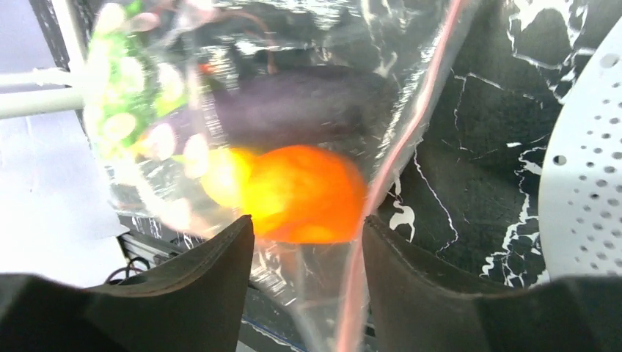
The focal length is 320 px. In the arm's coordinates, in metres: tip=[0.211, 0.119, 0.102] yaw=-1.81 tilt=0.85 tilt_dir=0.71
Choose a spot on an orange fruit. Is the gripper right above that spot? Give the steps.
Orange fruit: pixel (305, 188)
Going straight down, the gripper lands at: (403, 164)
Offset right in the image ≈ -0.027 m
Offset up in the image ≈ -0.003 m
Image right, in the arm's axes = (cos(yaw), sin(yaw)) = (cos(-1.81), sin(-1.81)) = (-0.237, -0.972)
Image up, in the arm's axes = (-sin(yaw), cos(yaw)) = (0.972, -0.237)
Move = offset right × image right + offset up × image up = -0.027 × (-0.237, -0.972) + (-0.003) × (0.972, -0.237) = (0.003, 0.027) m
Target = tip + move = (0.211, 0.119) + (0.003, 0.027) = (0.214, 0.146) m
Length of the move = √(0.003² + 0.027²) = 0.027 m
Lined up (within 0.02 m)? 0.027 ≥ 0.02, so no
